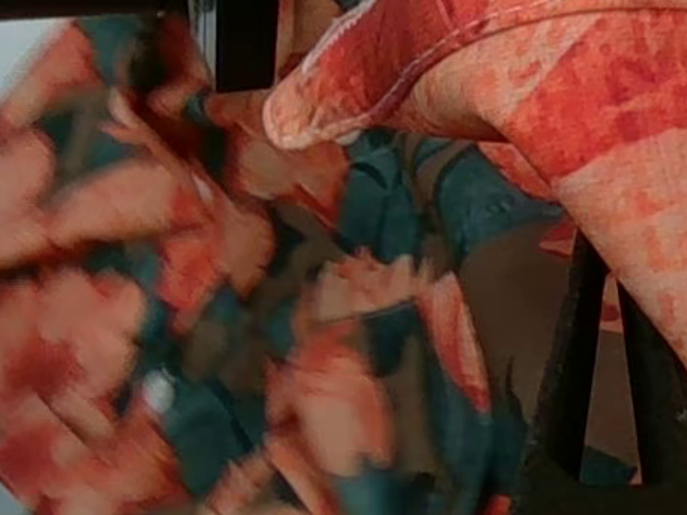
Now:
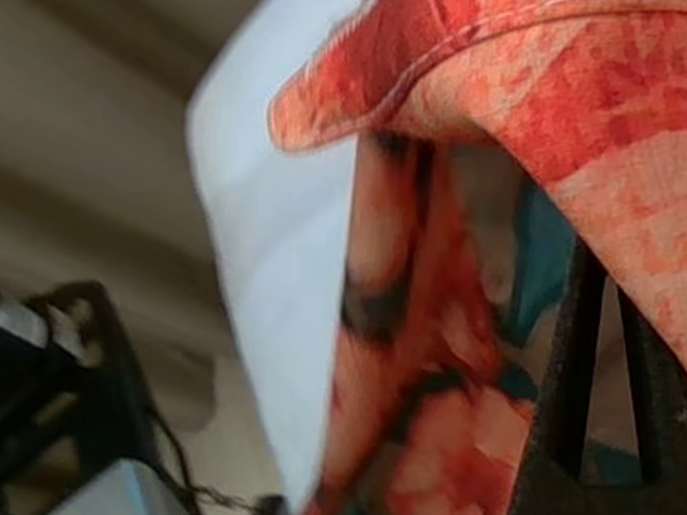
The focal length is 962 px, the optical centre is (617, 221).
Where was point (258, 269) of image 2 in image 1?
out of view
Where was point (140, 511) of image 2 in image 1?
out of view
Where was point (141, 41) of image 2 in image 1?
out of view
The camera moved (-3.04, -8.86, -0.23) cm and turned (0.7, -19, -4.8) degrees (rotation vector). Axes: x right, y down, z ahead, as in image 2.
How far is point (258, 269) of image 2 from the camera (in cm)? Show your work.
In image 1: out of view, so can't triangulate
Estimated depth ≈ 66.1 cm
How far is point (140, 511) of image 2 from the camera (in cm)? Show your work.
In image 1: out of view, so can't triangulate
Estimated depth ≈ 55.7 cm
